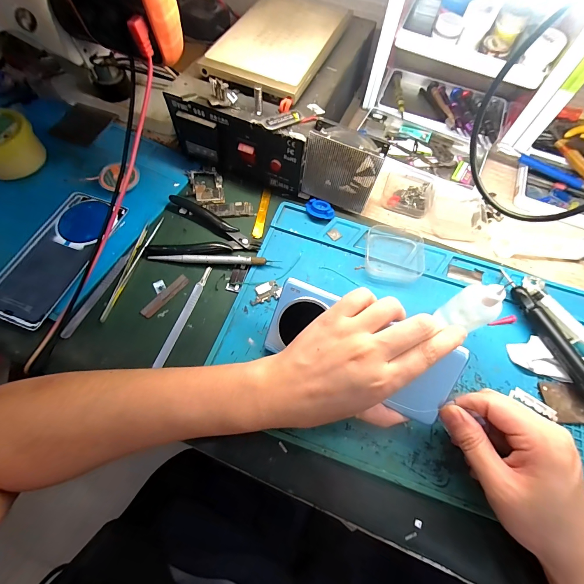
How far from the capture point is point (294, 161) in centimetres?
32.8

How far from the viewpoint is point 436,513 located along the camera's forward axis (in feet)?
0.79

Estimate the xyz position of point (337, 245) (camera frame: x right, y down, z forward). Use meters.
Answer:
(0.054, -0.055, 0.349)

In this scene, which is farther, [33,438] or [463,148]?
[463,148]

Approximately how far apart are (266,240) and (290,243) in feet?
0.09

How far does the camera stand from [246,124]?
31.0 centimetres

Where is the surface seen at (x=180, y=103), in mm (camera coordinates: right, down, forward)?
(-120, -202, 323)

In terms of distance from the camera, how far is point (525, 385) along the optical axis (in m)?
0.29

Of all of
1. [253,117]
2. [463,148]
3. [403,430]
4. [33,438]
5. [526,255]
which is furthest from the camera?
[463,148]

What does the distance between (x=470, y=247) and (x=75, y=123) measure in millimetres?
545

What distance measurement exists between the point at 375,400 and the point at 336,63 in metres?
0.38

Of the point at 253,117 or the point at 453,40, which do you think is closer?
the point at 253,117

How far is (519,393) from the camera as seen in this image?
0.28 metres

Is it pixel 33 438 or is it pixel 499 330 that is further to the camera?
pixel 499 330

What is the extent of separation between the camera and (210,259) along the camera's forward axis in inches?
13.07

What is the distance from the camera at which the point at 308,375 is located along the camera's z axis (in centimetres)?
22.3

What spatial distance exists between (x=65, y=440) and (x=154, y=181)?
29.8 centimetres

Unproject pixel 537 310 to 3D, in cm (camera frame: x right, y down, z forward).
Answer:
(25.0, 1.9, 30.2)

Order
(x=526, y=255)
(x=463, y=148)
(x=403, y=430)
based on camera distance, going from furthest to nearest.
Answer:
1. (x=463, y=148)
2. (x=526, y=255)
3. (x=403, y=430)

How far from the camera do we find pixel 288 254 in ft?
1.12

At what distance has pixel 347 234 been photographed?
13.94 inches

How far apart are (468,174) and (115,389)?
471 mm

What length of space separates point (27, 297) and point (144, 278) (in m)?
0.12
